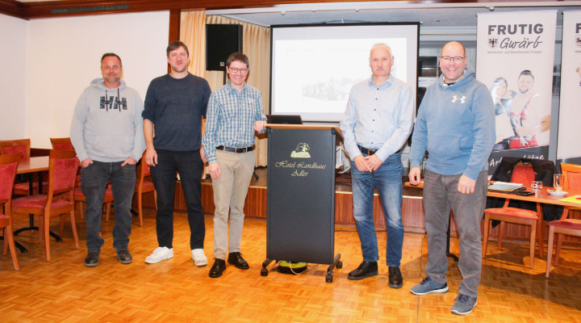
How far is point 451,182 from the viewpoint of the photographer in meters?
2.87

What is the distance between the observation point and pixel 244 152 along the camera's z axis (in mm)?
3498

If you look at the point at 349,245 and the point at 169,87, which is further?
the point at 349,245

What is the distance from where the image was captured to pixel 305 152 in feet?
11.0

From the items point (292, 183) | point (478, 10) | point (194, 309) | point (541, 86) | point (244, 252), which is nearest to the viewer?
point (194, 309)

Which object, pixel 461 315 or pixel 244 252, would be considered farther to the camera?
pixel 244 252

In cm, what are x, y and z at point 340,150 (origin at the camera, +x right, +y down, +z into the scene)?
(87, -19, 780)

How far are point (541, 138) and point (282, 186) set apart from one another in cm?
396

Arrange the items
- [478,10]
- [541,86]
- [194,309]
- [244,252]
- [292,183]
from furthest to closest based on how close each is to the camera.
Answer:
[478,10], [541,86], [244,252], [292,183], [194,309]

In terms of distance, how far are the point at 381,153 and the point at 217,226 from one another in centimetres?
140

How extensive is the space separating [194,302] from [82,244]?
1.96m

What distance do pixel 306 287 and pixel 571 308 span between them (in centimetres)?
178

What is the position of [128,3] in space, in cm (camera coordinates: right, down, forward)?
(-221, -216, 620)

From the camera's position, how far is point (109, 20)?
643 cm

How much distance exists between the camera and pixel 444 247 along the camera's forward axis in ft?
10.1

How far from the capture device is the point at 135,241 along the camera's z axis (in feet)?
14.7

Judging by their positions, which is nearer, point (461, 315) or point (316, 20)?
point (461, 315)

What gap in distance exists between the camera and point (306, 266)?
3.60 m

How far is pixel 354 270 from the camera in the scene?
350 cm

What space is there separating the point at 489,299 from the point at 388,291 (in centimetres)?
68

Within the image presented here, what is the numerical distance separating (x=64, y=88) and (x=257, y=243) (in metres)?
4.26

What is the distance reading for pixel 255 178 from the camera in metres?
6.59

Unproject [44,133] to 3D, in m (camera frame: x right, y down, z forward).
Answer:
(-3.75, -0.42, 6.91)
